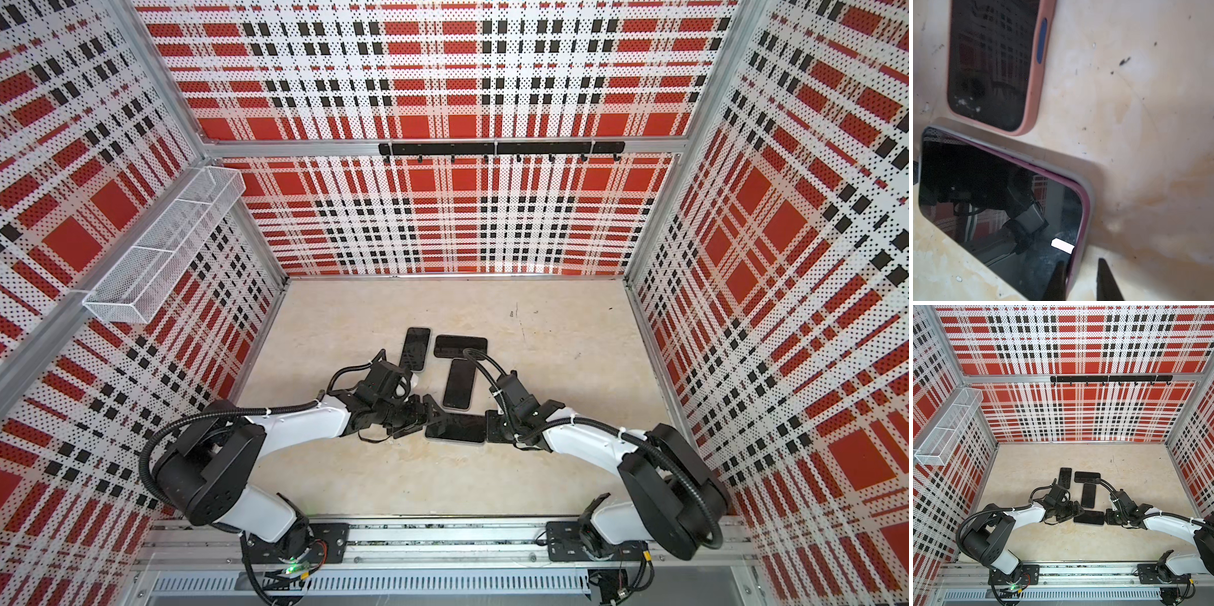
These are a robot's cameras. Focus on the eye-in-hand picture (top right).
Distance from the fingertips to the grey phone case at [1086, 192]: 1.5 in.
